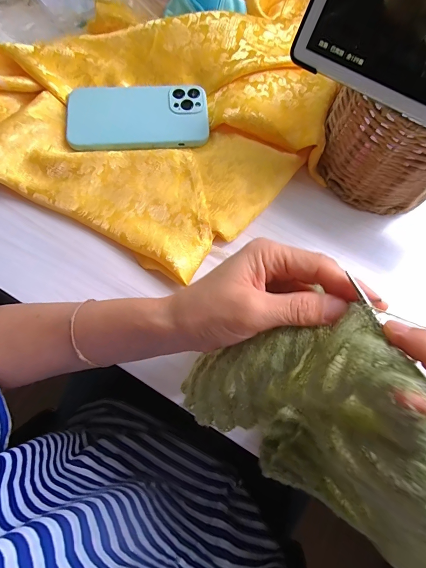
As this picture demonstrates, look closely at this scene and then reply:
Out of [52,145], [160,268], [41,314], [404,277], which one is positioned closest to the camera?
[41,314]

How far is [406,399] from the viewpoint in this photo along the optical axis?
0.423ft

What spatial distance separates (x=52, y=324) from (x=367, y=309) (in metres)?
0.22

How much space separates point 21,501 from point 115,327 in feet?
0.65

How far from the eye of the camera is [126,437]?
0.44 meters

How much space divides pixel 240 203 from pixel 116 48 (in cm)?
24.7

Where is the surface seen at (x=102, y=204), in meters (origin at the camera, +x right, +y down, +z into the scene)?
(-0.117, -0.084, 0.321)

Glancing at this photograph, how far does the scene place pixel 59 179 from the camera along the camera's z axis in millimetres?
332

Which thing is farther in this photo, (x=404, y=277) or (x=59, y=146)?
(x=404, y=277)

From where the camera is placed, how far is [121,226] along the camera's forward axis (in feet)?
1.03

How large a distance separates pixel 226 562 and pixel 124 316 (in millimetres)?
332

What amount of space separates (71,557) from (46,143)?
0.39 meters

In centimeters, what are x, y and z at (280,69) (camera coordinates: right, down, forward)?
(8.1, -25.8, 36.6)

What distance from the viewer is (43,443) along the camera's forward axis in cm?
32.5

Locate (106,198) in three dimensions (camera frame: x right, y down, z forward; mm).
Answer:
(-114, -92, 325)

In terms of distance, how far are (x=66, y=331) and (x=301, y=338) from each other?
0.551ft

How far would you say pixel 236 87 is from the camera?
0.36m

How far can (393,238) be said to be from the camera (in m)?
0.41

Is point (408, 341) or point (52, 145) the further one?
point (52, 145)

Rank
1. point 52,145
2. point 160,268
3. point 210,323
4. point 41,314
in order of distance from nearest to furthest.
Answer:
point 210,323 → point 41,314 → point 160,268 → point 52,145

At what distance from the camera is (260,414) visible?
23.7 centimetres

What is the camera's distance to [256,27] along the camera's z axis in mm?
376

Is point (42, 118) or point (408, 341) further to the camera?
point (42, 118)
